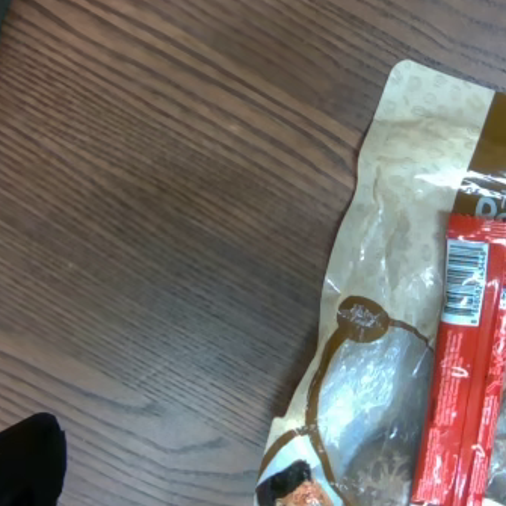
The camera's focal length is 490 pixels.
**Question:** how long is the barcode at column 464, row 283
**Answer:** ~3.2 cm.

**Question:** Measure how far the red stick pack at column 488, row 243 and the packet at column 468, row 153 are from each other.
**Answer:** ~3.9 cm.

**Question:** What gripper opening do I need for the barcode at column 464, row 283?
**Answer:** ~1.4 cm.

**Question:** depth of the barcode at column 464, row 283
**Answer:** ~18.9 cm.

